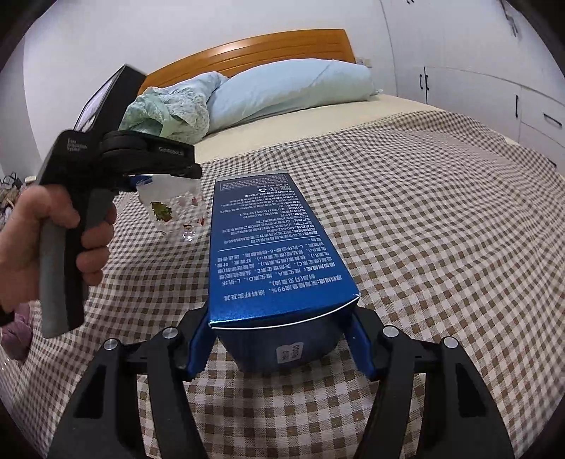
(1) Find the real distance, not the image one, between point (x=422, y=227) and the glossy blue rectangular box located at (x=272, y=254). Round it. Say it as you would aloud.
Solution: Sixteen centimetres
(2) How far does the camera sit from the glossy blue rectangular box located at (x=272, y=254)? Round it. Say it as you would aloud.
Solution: Ten centimetres
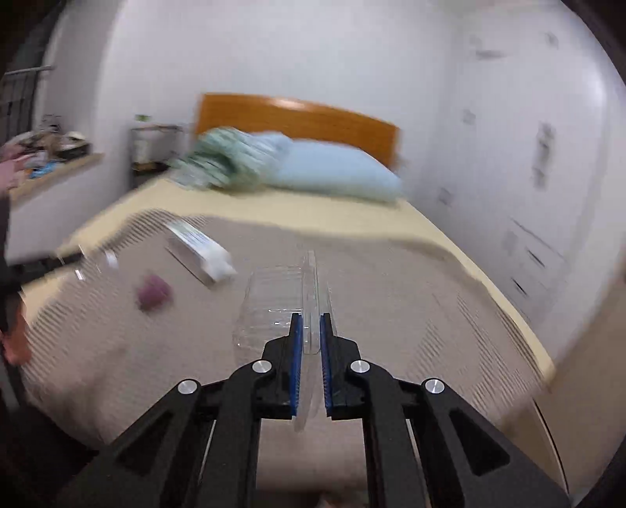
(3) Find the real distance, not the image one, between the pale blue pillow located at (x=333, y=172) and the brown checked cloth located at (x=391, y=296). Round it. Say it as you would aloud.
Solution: Ninety-two centimetres
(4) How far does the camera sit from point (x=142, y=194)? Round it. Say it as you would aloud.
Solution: Ninety-four centimetres
